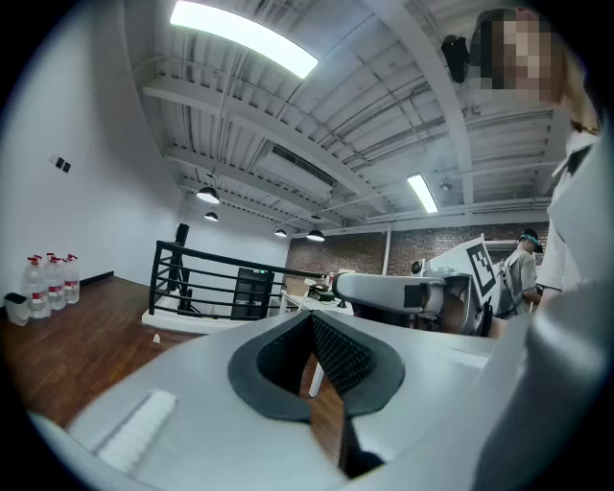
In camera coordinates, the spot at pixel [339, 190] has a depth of 3.32 m.
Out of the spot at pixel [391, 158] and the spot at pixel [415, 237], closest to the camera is the spot at pixel [391, 158].
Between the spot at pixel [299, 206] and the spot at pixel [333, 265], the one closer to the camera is the spot at pixel [299, 206].
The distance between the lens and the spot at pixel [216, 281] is 5.69 m.
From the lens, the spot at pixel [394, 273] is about 3.29 m away.
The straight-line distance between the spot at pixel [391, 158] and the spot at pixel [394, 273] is 2.67 m.
